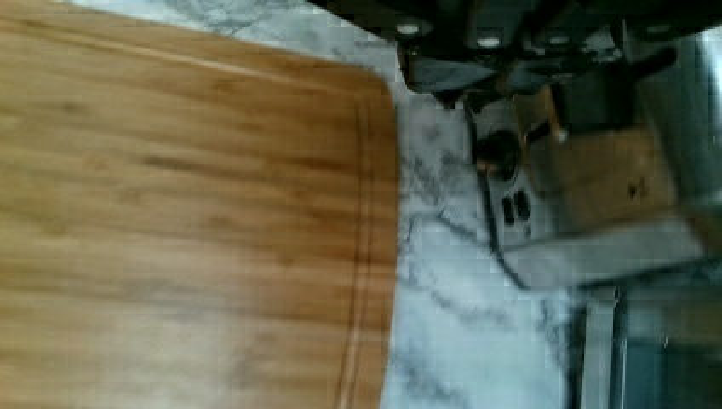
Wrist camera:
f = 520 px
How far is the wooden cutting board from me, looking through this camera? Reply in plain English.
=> About 29.4 centimetres.
